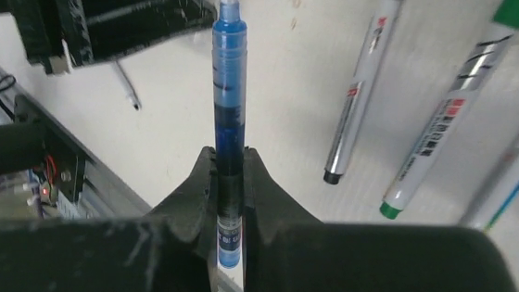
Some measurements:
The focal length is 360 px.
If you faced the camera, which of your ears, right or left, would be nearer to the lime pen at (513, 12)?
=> left
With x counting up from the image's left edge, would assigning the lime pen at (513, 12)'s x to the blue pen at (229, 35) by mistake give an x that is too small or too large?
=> too large
